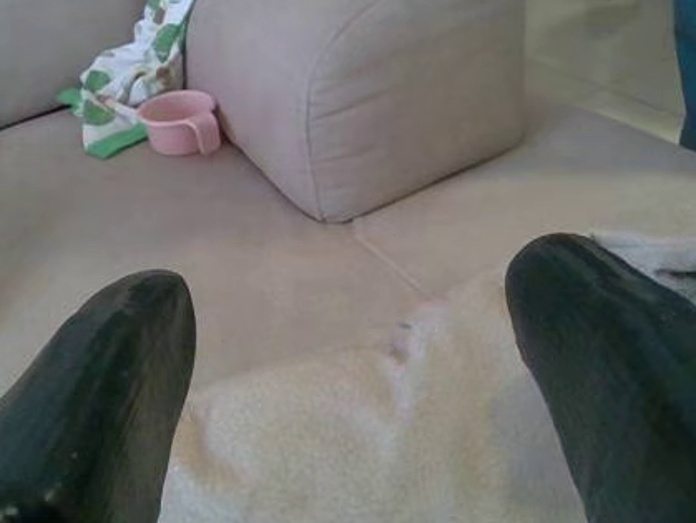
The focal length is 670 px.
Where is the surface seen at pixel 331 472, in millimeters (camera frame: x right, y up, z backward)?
(-6, -74, -242)

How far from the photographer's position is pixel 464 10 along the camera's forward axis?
48.7cm

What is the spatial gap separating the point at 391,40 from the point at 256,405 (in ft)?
1.003

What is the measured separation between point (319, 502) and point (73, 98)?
655 millimetres

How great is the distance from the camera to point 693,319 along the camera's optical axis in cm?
7.6

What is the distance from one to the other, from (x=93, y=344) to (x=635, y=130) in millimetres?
589

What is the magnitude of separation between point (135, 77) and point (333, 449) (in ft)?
1.966

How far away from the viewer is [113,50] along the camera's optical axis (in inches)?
29.44

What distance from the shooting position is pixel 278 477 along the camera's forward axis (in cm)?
24.1

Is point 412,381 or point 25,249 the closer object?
point 412,381

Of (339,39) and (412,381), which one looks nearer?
(412,381)

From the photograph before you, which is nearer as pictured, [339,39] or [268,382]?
[268,382]

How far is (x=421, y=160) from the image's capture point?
1.740 feet

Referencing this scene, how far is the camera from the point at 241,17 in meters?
0.575

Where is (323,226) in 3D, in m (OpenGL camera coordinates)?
(-0.020, 0.027, -0.525)

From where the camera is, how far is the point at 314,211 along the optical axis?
20.90 inches

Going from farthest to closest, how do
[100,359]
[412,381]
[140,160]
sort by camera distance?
1. [140,160]
2. [412,381]
3. [100,359]

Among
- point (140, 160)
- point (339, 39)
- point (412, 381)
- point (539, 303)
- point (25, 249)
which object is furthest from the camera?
point (140, 160)

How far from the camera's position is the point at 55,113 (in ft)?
2.540

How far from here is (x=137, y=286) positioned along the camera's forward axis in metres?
0.089

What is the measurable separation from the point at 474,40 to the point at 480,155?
10.0 cm

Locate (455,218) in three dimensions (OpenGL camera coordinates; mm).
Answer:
(80, 33, -514)

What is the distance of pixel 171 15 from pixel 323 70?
1.009 ft
